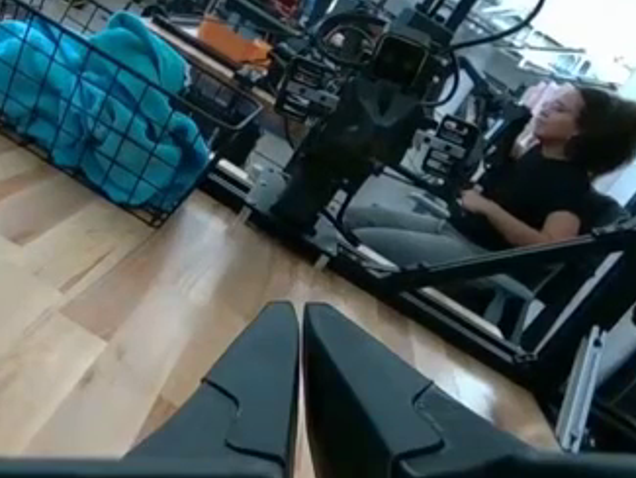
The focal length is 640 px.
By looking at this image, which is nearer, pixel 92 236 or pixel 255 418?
pixel 255 418

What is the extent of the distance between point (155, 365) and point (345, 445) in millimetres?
351

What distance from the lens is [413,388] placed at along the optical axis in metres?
0.076

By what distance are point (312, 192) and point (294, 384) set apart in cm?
68.3

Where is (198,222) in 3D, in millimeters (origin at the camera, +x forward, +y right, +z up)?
(666, -128, 18)

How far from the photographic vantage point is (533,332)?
0.849 m

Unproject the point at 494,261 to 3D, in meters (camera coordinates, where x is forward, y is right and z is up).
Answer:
(0.770, 0.203, -0.026)

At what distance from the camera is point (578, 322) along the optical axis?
78.6 centimetres

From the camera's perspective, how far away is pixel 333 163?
744 mm

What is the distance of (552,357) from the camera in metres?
0.800

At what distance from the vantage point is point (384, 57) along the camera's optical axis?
0.596 meters

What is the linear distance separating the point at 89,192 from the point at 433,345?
1.400 feet

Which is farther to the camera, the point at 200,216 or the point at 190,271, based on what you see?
the point at 200,216

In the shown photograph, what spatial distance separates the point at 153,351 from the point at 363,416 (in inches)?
14.63

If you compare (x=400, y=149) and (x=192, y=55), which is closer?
(x=400, y=149)

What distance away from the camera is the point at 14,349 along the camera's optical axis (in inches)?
13.35

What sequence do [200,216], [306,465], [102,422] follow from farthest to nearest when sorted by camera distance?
[200,216], [306,465], [102,422]

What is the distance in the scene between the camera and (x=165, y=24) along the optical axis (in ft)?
6.075

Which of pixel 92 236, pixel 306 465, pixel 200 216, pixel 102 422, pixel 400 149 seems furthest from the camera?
pixel 200 216

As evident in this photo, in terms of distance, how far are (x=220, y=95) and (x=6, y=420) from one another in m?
1.538

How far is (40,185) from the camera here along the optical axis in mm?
526

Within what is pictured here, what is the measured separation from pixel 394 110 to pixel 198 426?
54.3 cm

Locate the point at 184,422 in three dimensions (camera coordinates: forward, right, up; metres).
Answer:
(0.065, -0.014, -0.019)
